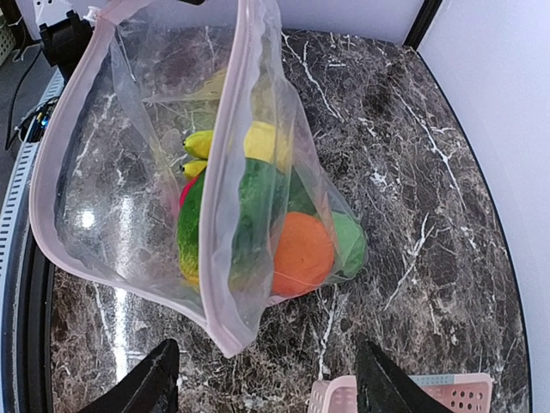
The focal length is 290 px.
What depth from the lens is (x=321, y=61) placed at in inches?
20.81

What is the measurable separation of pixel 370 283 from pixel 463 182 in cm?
27.3

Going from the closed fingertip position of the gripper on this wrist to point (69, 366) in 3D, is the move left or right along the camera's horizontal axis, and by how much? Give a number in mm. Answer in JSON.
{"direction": "left", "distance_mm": 238}

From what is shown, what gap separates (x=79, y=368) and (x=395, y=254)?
16.96 inches

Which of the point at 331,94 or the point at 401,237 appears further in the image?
the point at 331,94

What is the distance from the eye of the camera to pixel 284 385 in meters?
0.29

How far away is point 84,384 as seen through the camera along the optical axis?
257mm

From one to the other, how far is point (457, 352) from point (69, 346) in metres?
0.51

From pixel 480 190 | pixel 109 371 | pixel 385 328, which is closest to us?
pixel 109 371

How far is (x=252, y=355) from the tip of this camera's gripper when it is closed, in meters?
0.24

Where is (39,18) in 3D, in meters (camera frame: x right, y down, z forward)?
(-0.337, -0.280, 0.283)

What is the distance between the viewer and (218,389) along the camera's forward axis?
28.1 centimetres

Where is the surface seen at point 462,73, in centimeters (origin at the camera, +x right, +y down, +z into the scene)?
(42.9, -29.2, 50.1)

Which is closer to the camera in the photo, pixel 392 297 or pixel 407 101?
pixel 392 297

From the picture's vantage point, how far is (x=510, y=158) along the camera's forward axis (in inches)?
16.14

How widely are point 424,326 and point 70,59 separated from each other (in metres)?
0.67

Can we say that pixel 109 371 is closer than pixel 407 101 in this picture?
Yes

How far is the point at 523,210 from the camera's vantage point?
0.38 metres

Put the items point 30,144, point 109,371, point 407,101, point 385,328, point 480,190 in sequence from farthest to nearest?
point 407,101 > point 480,190 > point 30,144 > point 385,328 > point 109,371

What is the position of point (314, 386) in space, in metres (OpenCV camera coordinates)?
(0.052, 0.197, 0.280)

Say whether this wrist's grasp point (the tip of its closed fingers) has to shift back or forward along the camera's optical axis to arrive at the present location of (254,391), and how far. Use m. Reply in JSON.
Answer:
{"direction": "forward", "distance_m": 0.190}

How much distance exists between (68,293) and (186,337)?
0.531 ft

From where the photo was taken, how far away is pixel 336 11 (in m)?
0.57

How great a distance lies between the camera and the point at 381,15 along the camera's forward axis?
0.58m

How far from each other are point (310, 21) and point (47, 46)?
1.809 ft

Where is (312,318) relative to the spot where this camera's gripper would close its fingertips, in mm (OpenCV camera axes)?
(53, 78, 232)

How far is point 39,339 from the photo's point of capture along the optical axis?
0.27 metres
